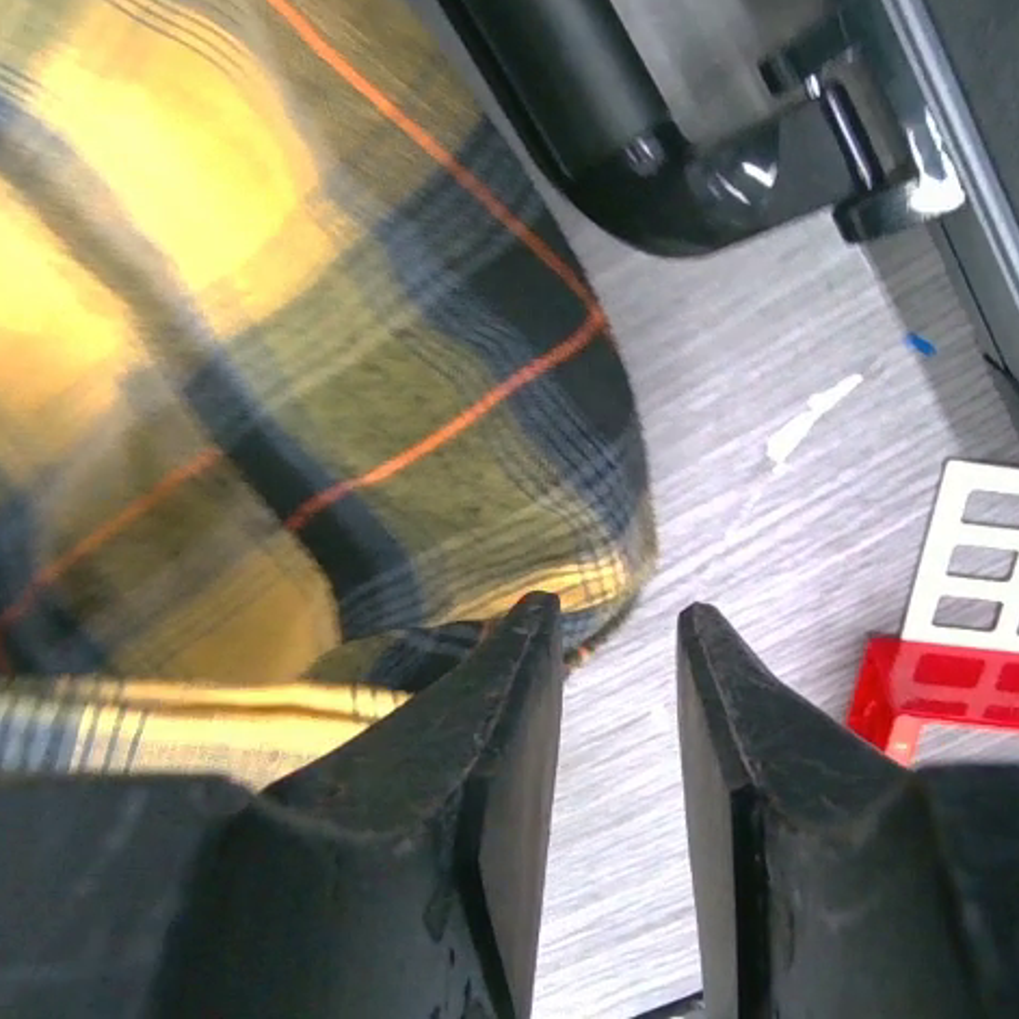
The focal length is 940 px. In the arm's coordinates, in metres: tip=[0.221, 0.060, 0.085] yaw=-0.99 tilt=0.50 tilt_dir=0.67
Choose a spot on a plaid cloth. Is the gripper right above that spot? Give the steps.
Plaid cloth: pixel (184, 429)
Going straight down, the gripper lands at: (629, 520)
Gap right in the picture: about -0.103 m
Gap up in the picture: about 0.010 m
Picture right, in the arm's axes = (cos(yaw), sin(yaw)) = (cos(-0.99), sin(-0.99)) = (0.549, -0.836)
Picture up, in the arm's axes = (-sin(yaw), cos(yaw)) = (0.836, 0.549)
Move = gap right * picture right + gap up * picture up = -0.103 * (0.549, -0.836) + 0.010 * (0.836, 0.549) = (-0.048, 0.092) m
New position = tip + move = (0.221, 0.060) + (-0.048, 0.092) = (0.173, 0.152) m
Distance to move = sqrt((-0.048)^2 + 0.092^2) = 0.104 m
Lined up (within 0.02 m)? 0.104 >= 0.02, so no
